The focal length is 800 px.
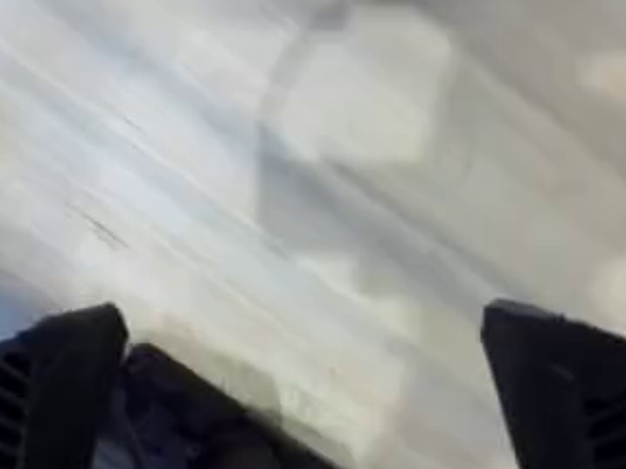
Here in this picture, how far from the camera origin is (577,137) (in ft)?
1.37

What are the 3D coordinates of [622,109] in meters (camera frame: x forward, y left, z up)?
(0.410, -0.157, 0.063)

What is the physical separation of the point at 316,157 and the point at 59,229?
0.506ft

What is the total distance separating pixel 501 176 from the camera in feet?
1.40

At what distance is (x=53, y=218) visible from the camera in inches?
17.85

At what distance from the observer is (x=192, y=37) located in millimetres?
415

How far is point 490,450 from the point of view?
481mm

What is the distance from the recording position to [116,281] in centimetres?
46.3

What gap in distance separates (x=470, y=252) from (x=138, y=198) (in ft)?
0.62

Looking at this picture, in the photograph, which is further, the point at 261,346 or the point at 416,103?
the point at 261,346

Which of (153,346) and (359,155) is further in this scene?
(153,346)

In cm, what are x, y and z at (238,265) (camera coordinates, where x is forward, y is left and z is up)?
(45.4, 4.3, -1.8)

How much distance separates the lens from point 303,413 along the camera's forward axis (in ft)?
1.58

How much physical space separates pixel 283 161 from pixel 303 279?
0.07 meters

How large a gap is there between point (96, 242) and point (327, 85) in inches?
6.29

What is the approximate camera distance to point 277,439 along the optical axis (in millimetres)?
480

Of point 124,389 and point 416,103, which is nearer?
point 416,103

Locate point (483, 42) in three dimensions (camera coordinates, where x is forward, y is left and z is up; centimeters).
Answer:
(40.5, -8.5, 9.6)

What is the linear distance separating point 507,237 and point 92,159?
232mm

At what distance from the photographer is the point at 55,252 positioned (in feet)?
1.51

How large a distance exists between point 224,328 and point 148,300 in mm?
48
